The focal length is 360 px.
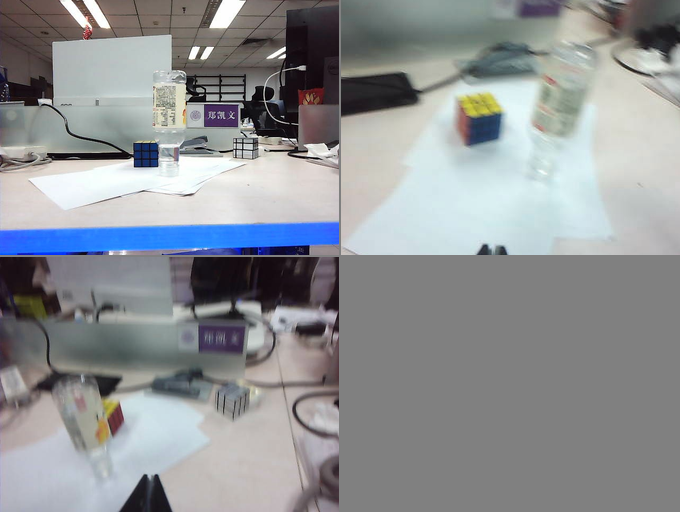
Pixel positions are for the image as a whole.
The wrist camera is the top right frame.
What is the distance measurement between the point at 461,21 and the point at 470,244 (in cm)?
46.3

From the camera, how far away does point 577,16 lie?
3.506ft

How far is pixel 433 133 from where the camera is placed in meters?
0.573

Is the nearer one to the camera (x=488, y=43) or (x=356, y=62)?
(x=356, y=62)

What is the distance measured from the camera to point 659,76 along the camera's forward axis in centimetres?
81.8

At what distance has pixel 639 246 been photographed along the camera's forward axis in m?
0.456

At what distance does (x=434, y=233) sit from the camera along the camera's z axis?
43.6 cm

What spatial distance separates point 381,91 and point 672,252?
0.503 metres

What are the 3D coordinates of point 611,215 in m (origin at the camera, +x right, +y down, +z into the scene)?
(0.136, 0.117, 0.489)

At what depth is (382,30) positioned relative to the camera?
68.1cm

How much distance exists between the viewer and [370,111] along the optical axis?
1.955 feet

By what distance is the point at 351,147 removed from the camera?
0.530m

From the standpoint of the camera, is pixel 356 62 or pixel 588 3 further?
pixel 588 3

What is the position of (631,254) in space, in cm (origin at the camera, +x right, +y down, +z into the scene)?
(14.7, 15.3, 44.5)

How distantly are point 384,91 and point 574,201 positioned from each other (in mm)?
368

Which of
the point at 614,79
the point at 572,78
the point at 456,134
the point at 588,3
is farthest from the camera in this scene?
the point at 588,3

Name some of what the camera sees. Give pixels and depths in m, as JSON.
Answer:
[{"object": "bottle", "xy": [561, 101], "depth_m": 0.417}]

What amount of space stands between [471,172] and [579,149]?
18.2cm
